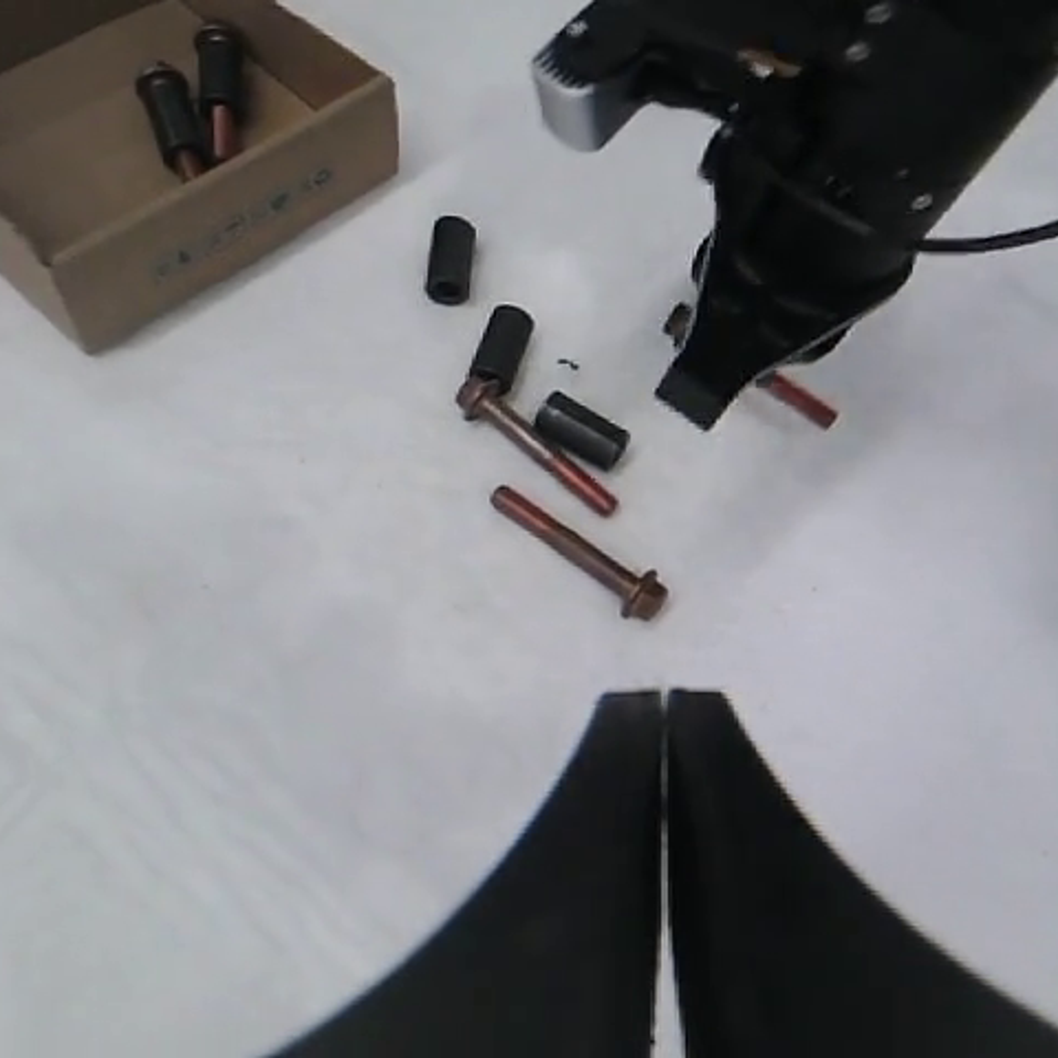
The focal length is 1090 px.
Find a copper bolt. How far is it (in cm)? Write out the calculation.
Position in the image: (642, 596)
Edge pixels: (514, 489), (659, 612)
Apparent size = √((659 − 514)² + (612 − 489)²) = 190 px
Actual size ≈ 7.0 cm
Distance from the camera = focal length × actual size ÷ apparent size = 1090 × 7.0 ÷ 190 = 40.2 cm
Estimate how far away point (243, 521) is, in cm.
37.8
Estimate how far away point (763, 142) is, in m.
0.271
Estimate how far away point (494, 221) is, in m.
0.465
